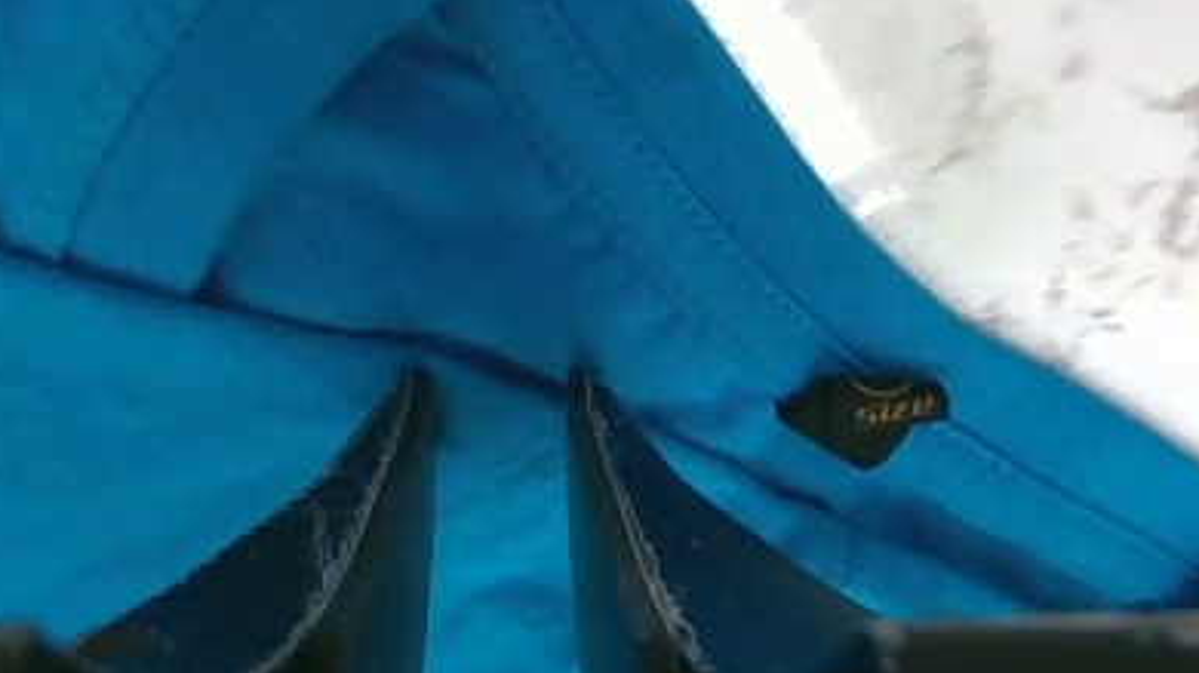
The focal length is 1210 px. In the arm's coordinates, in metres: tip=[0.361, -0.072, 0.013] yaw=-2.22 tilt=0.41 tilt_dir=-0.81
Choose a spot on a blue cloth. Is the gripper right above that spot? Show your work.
Blue cloth: at (59, 87)
Where the gripper would land: (498, 409)
Gap right in the image ≈ -0.044 m
Gap up in the image ≈ 0.045 m
Image right, in the arm's axes = (cos(yaw), sin(yaw)) = (cos(-2.22), sin(-2.22)) = (-0.605, -0.797)
Image up, in the arm's axes = (-sin(yaw), cos(yaw)) = (0.797, -0.605)
Move = gap right × image right + gap up × image up = -0.044 × (-0.605, -0.797) + 0.045 × (0.797, -0.605) = (0.062, 0.008) m
Target = tip + move = (0.361, -0.072) + (0.062, 0.008) = (0.423, -0.064) m
Distance to move = √(0.062² + 0.008²) = 0.063 m
Lined up (within 0.02 m)? 0.063 ≥ 0.02, so no
